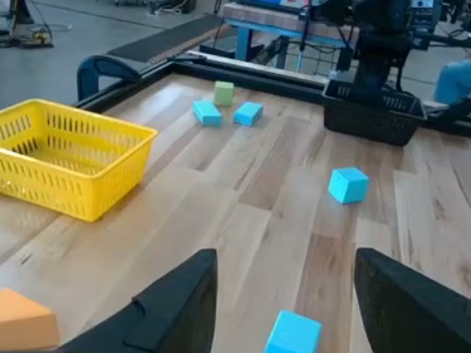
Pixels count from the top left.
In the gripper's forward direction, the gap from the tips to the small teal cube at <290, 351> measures 0.105 m.
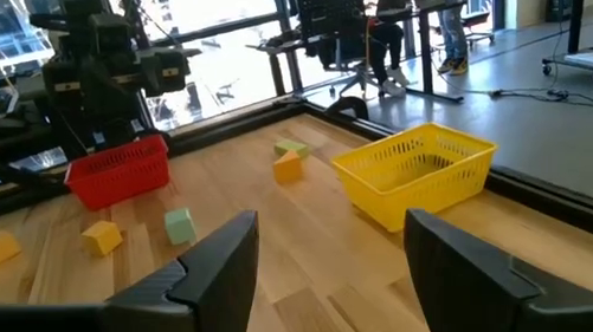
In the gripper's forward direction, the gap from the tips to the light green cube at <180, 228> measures 0.303 m.
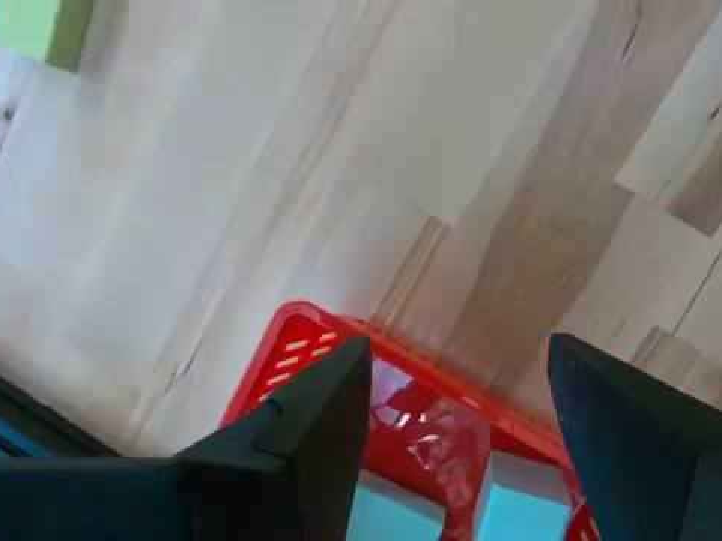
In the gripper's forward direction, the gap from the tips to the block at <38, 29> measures 0.132 m.
